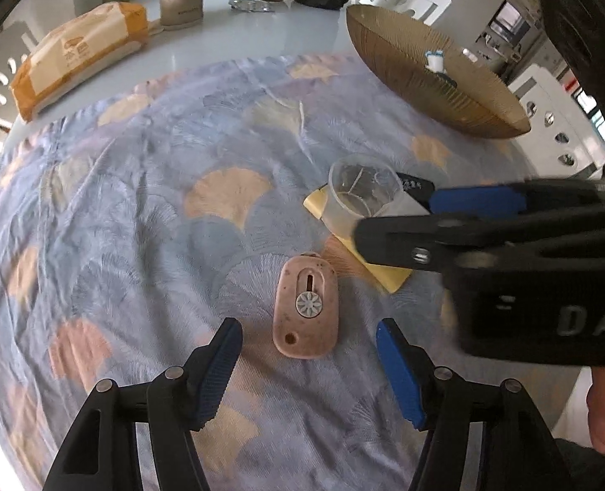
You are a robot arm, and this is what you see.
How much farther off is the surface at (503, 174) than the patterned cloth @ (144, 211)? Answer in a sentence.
Compared with the patterned cloth @ (144, 211), the surface at (503, 174) is farther from the lens by 10.6 cm.

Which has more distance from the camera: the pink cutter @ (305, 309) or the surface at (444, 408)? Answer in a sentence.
Between the pink cutter @ (305, 309) and the surface at (444, 408), the one that lies farther from the camera is the pink cutter @ (305, 309).

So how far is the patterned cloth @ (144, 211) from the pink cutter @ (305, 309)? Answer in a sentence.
A string stretched from the patterned cloth @ (144, 211) to the pink cutter @ (305, 309) would measure 11.5 cm.

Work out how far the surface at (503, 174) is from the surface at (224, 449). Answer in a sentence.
The surface at (503, 174) and the surface at (224, 449) are 38.3 cm apart.

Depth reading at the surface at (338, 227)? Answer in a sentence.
The surface at (338, 227) appears at a camera distance of 15.3 cm.

